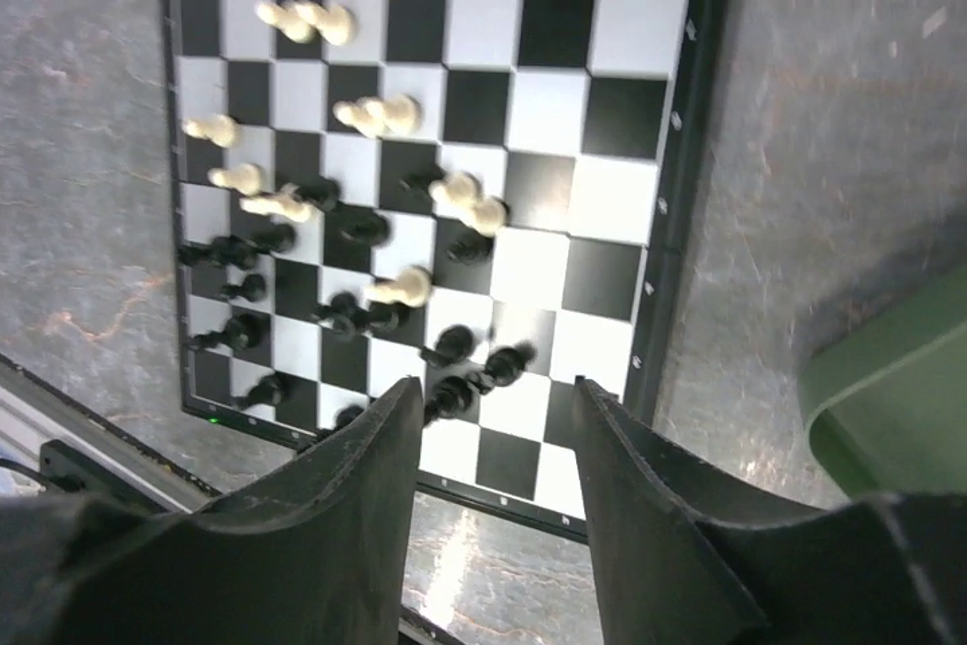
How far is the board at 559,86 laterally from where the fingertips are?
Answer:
right 2.5 cm
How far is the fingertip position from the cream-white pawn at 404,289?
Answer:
about 12.7 cm
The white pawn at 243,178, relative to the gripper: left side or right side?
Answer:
left
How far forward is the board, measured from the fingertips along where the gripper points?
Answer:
about 13.9 cm
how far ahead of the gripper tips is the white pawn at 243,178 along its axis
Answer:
about 16.1 cm
